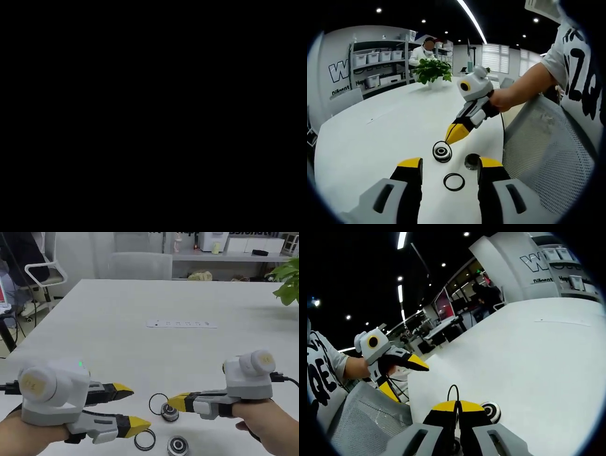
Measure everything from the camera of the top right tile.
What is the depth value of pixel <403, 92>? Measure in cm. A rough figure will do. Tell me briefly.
Pixel <403, 92> has a depth from the camera of 84 cm.

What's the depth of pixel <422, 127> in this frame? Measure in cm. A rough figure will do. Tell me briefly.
Pixel <422, 127> has a depth from the camera of 36 cm.

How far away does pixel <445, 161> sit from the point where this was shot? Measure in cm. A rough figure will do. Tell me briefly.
Pixel <445, 161> lies at roughly 23 cm from the camera.

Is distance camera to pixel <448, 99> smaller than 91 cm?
yes

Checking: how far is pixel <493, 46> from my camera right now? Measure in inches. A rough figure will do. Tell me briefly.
In this image, the depth of pixel <493, 46> is roughly 169 in.

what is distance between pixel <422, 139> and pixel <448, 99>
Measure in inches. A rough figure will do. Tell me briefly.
Measured point to point, pixel <422, 139> and pixel <448, 99> are 16 in apart.

